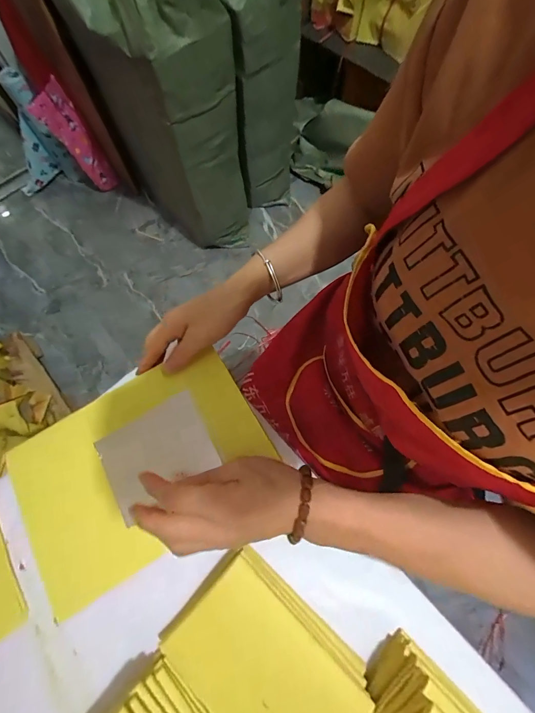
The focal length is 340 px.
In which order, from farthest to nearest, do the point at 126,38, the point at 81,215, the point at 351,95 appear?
the point at 81,215
the point at 351,95
the point at 126,38

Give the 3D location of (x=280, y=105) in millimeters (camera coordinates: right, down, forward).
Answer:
(45, -924, 1178)

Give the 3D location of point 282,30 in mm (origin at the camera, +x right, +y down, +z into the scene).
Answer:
(40, -924, 896)

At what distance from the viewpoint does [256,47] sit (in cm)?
86.8

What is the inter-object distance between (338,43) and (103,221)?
1.293 meters

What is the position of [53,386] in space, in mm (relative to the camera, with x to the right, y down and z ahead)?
(-828, 113, 1279)

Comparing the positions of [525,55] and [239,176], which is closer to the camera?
[525,55]

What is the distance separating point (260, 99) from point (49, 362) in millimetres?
1306

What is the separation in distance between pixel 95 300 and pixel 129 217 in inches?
17.12

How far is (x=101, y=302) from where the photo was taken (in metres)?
1.592

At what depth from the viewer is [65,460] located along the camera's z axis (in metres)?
0.320

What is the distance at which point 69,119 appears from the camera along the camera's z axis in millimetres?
1349

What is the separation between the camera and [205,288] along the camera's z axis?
5.102 feet

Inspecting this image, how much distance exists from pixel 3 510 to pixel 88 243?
1419 mm

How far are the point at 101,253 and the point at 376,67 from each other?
149.4 cm

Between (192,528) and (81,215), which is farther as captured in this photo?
(81,215)

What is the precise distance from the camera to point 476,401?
0.190 meters

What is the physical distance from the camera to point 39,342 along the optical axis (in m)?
1.410

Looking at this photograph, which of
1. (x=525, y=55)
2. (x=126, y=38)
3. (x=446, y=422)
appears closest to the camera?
(x=525, y=55)

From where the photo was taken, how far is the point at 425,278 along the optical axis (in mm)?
198

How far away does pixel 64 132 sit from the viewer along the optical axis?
134.1 centimetres

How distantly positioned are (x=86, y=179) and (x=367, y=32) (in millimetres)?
1507

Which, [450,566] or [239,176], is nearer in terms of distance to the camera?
[450,566]
